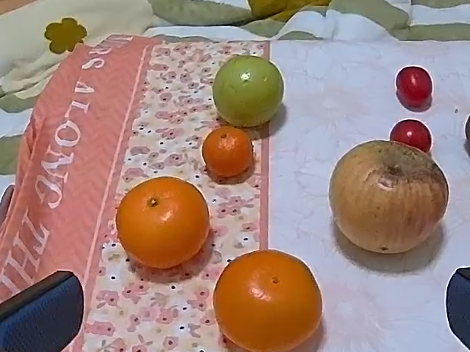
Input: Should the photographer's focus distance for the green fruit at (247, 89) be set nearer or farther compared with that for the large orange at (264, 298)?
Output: farther
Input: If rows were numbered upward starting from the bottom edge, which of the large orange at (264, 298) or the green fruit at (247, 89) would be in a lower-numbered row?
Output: the large orange
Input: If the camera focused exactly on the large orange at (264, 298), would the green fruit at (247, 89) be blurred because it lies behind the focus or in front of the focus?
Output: behind the focus
